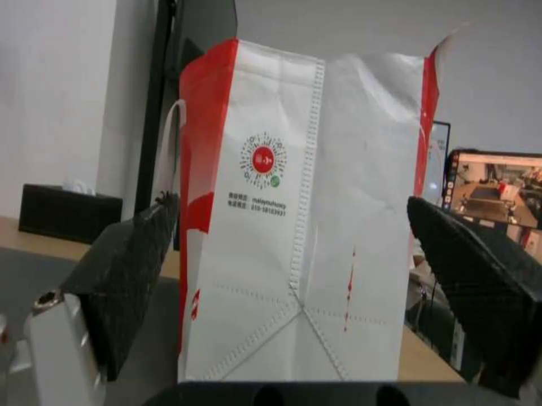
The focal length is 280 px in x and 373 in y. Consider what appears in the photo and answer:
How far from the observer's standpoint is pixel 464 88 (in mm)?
2885

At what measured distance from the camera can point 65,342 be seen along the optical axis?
0.203 ft

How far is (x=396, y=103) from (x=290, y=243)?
0.147m

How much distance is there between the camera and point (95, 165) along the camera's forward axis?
0.858 metres

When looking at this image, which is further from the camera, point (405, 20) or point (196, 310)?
point (405, 20)

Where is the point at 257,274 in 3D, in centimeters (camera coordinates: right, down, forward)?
(-1.3, 5.0, 25.1)

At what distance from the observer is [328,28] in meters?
2.879

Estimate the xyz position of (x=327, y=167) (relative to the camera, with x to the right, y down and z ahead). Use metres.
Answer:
(0.051, -0.024, 0.256)

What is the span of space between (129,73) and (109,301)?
3.498 feet

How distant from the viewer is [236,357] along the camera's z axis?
0.248 metres

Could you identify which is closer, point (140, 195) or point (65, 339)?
point (65, 339)

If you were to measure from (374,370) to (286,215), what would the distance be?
0.133 metres

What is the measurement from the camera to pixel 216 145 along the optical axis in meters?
0.282

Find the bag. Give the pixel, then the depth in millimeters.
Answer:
(304, 225), 249 millimeters

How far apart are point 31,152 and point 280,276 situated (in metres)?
0.979

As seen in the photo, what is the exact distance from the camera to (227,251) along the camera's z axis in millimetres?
263

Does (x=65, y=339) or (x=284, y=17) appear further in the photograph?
(x=284, y=17)

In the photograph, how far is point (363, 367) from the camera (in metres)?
0.248
